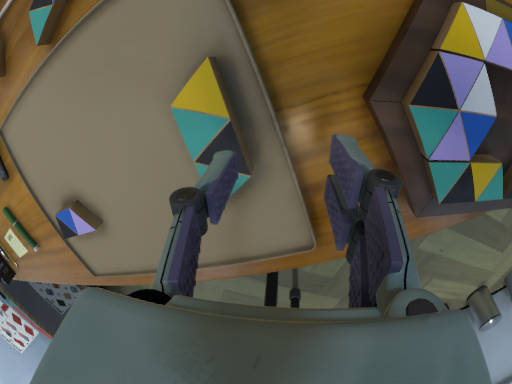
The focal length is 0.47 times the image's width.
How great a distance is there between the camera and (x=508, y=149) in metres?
0.15

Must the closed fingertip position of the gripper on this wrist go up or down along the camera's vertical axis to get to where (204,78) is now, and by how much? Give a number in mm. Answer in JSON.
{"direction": "up", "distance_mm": 74}

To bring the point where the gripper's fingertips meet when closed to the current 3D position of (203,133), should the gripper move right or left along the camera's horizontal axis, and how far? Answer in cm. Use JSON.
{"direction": "left", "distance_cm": 5.5}

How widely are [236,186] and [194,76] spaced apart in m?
0.09

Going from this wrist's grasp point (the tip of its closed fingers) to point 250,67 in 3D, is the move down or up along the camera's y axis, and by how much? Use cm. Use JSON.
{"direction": "up", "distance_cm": 8.8}

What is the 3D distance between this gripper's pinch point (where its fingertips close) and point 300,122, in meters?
0.08

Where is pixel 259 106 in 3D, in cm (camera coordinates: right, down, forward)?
(0.3, -6.8, 18.2)

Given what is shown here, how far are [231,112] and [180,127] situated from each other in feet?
0.14

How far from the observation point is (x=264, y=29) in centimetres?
15.3

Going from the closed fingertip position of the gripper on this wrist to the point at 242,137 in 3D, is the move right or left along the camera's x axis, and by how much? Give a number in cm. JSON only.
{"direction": "left", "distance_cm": 2.5}

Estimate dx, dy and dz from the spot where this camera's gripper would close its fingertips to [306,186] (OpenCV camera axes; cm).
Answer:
(3.3, 0.1, 9.0)

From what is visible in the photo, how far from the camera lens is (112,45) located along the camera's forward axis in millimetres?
160

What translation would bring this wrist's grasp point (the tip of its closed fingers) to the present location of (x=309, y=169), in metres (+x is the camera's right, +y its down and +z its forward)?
(0.033, -0.014, 0.081)

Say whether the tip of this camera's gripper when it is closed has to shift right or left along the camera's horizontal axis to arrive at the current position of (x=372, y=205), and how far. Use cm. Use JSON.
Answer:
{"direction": "right", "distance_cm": 2.6}

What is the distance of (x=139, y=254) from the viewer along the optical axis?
30.0cm

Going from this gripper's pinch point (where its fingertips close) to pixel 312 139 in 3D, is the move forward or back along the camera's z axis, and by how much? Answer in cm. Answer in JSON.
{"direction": "forward", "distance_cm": 6.6}

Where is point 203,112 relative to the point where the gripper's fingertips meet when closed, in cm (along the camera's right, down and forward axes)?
(-5.3, -5.3, 4.0)

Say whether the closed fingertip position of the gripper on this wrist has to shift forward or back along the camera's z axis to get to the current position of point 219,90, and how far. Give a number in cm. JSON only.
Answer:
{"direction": "forward", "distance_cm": 3.0}

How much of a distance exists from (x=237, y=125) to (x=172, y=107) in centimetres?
5.3

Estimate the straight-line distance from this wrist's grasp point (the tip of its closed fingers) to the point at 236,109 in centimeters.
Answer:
8.7
